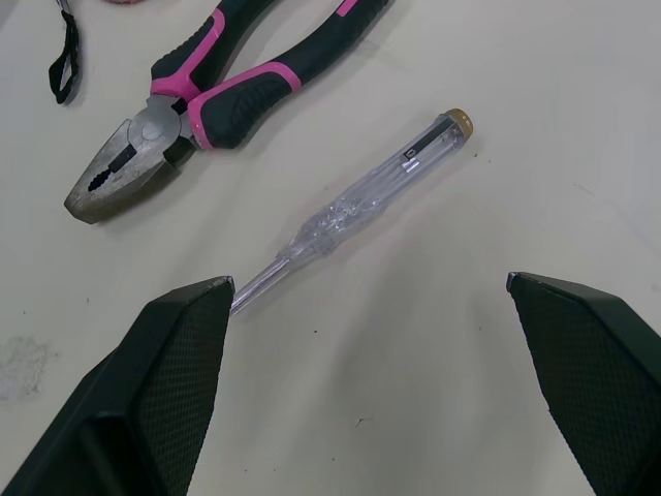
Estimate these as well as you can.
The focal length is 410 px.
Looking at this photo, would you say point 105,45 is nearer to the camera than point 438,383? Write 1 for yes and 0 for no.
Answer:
0
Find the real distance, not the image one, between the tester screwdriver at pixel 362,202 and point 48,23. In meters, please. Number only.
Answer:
0.176
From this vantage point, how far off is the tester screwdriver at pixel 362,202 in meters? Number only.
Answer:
0.145
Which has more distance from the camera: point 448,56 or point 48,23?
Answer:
point 48,23
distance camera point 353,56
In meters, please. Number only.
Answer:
0.168
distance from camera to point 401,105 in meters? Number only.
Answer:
0.160
